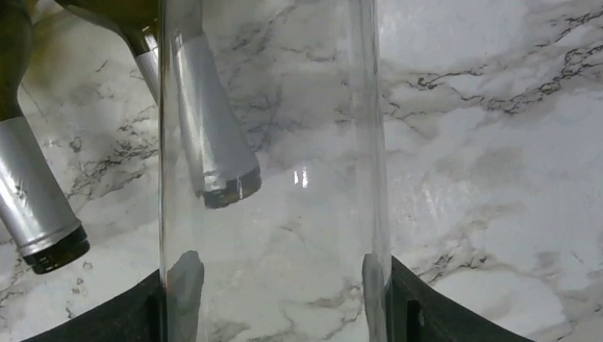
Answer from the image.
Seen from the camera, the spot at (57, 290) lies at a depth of 26.8 centimeters.
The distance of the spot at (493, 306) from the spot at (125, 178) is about 21.8 centimeters.
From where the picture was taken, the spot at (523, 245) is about 24.0 centimeters away.
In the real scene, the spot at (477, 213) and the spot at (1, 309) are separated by 28.9 centimeters, point to point.
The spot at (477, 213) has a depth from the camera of 23.9 centimeters.
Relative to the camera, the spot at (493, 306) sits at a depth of 24.9 centimeters.
